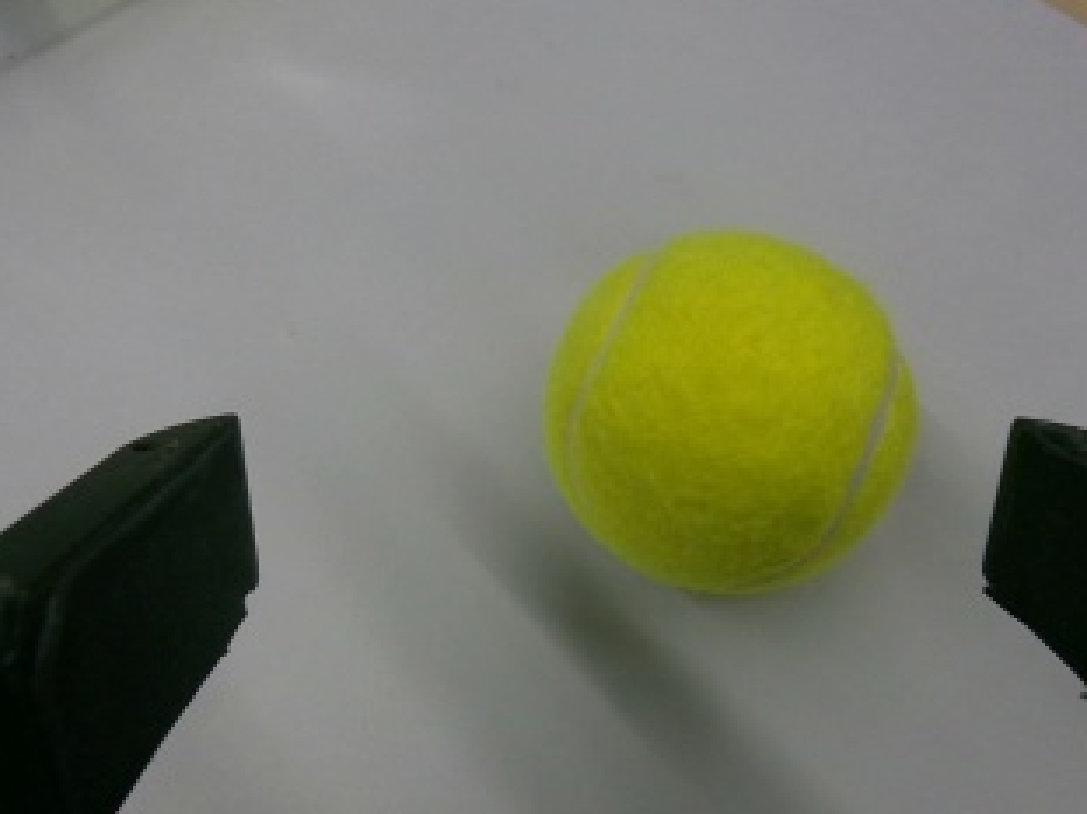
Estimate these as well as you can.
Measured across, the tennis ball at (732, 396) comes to sixty-one millimetres.
